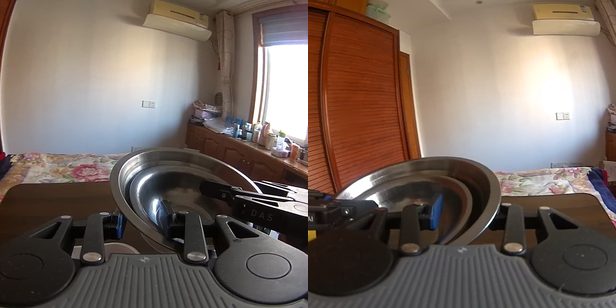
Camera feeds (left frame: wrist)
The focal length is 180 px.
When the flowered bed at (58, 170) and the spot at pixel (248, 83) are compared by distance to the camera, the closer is the flowered bed at (58, 170).
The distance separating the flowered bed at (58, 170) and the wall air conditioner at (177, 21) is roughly 2.00 m.
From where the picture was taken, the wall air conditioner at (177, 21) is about 1.63 m away.
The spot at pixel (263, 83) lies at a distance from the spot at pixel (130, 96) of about 1.60 m.
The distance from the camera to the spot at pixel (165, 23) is 1.68 m.
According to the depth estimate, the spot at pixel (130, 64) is 1.91 m from the camera.
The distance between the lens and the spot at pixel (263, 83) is 1.63 m.
